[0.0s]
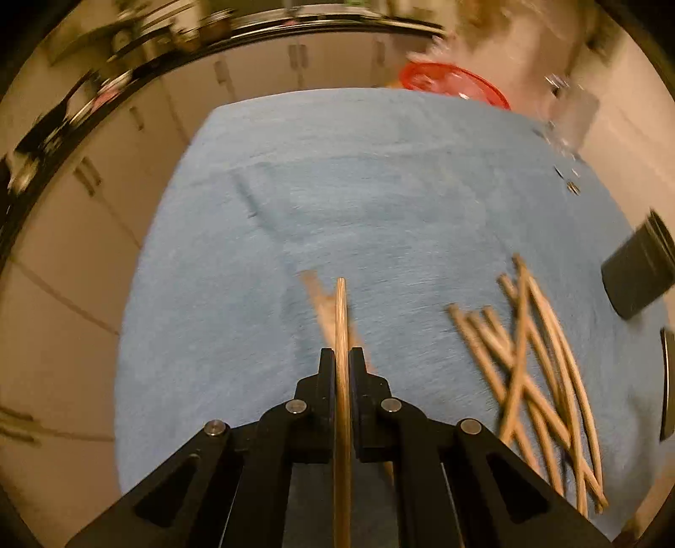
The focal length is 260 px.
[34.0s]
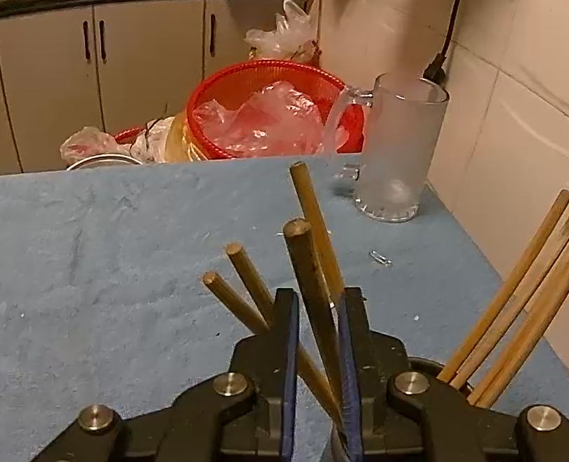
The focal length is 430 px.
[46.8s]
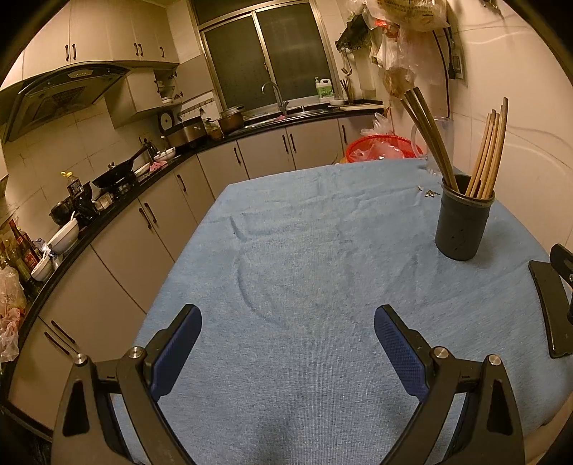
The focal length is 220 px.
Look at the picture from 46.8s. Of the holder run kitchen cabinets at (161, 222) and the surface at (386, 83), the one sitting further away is the holder run kitchen cabinets at (161, 222).
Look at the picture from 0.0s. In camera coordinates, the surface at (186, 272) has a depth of 17 centimeters.
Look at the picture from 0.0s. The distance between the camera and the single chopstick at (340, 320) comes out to 14 centimeters.
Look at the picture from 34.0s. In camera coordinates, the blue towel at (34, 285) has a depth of 35 centimeters.
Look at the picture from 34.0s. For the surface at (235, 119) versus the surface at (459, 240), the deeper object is the surface at (235, 119).
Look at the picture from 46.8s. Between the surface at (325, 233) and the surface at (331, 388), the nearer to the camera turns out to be the surface at (331, 388).
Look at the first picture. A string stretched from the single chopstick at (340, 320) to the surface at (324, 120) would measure 26 centimeters.
